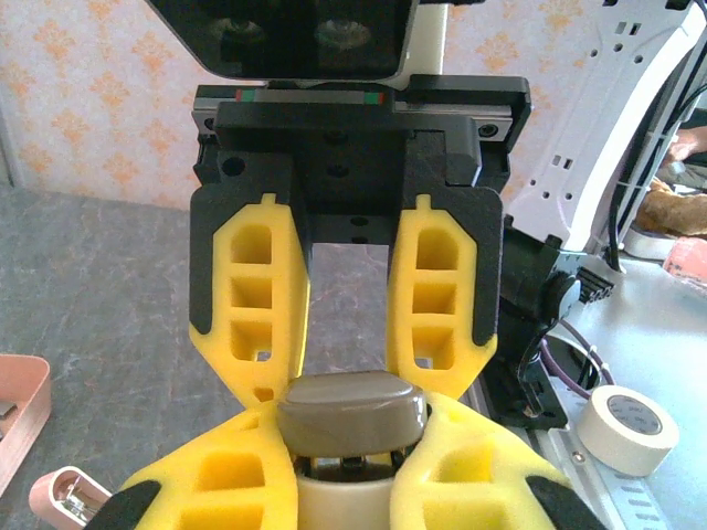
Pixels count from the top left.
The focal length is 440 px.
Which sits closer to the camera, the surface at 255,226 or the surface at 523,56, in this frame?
the surface at 255,226
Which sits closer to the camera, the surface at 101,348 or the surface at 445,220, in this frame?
the surface at 445,220
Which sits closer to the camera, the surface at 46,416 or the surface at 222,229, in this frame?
the surface at 222,229
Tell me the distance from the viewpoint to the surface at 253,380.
roughly 10.9 cm
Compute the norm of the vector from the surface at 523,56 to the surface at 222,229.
roughly 62.0 cm
